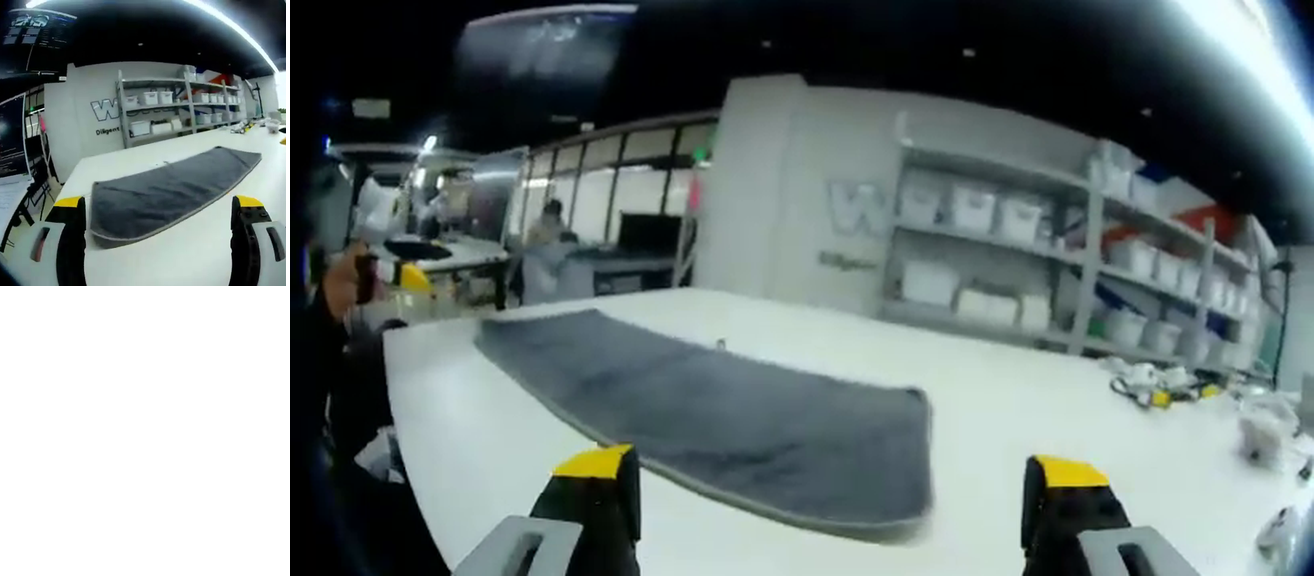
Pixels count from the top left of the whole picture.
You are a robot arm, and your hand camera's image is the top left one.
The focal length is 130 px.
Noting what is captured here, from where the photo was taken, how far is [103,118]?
2.635m

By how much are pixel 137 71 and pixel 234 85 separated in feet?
12.222

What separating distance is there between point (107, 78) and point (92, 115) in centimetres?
92.3

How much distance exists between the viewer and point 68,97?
2.228 m

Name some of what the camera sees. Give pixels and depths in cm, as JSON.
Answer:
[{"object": "white worktop", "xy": [214, 238], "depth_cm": 15.0}]

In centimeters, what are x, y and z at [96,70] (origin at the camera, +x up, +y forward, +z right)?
(167.0, 244.0, -111.3)

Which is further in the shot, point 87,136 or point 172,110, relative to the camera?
point 172,110

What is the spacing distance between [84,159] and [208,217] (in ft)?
3.359

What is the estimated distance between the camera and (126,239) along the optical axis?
0.637 ft

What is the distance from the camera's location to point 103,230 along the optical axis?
222mm

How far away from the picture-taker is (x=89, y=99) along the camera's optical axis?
8.101ft

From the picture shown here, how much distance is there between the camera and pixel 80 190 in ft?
1.461

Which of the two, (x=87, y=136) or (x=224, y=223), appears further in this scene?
(x=87, y=136)

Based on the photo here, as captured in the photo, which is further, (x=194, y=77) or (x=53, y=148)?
(x=194, y=77)

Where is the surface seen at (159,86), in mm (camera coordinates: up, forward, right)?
(1367, 2800, 383)

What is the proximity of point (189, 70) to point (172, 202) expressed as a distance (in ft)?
10.388

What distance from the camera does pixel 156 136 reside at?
99.40 inches

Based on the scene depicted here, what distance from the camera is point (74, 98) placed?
7.571 feet
